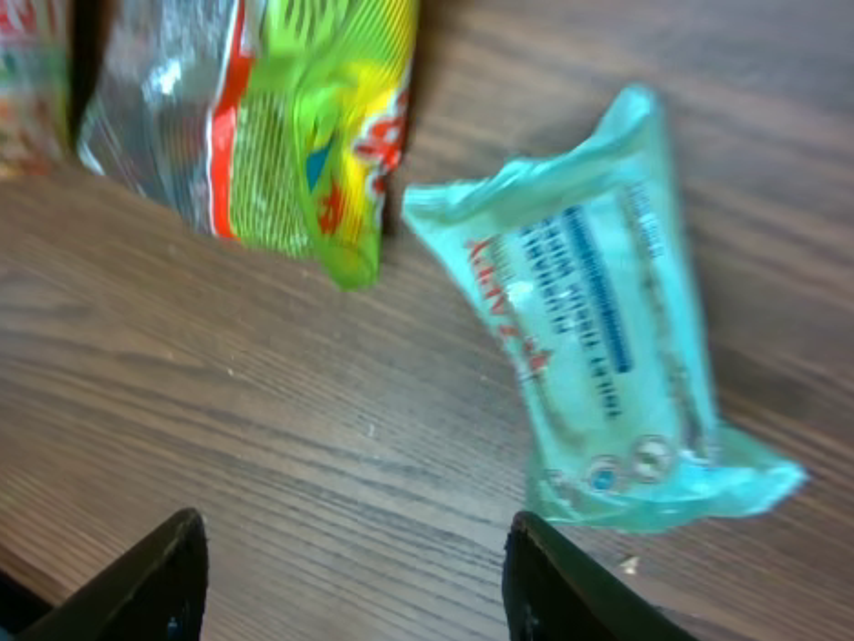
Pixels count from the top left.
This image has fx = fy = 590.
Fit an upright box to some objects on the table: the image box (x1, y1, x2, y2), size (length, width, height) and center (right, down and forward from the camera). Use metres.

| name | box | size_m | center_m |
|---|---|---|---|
| light blue plastic packet | [403, 86, 805, 531] | [0.122, 0.077, 0.045] | [0.050, 0.003, 0.188] |

